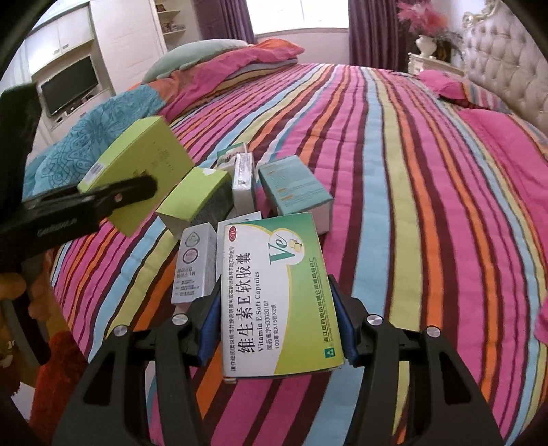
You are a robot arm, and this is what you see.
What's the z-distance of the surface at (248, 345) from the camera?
About 78 mm
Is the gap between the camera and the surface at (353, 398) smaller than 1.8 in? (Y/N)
N
